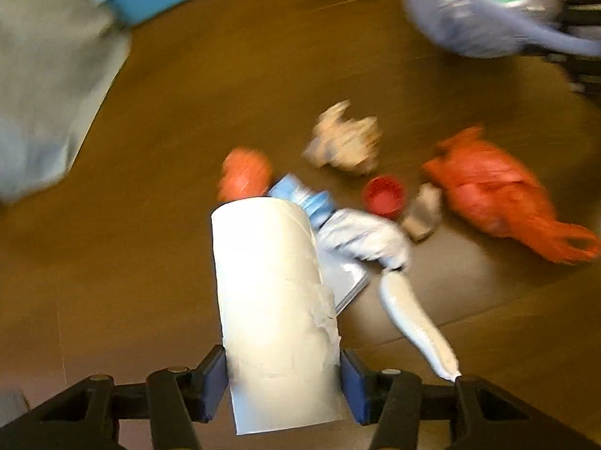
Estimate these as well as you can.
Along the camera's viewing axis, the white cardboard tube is 5 in out.
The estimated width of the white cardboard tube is 2 in.
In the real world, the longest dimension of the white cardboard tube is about 4 in.
